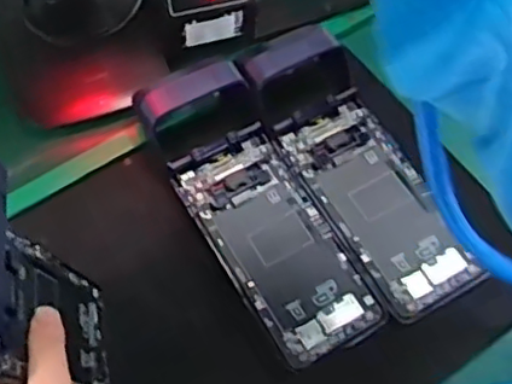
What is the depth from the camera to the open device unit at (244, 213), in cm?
49.7
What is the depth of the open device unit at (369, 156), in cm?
51.9
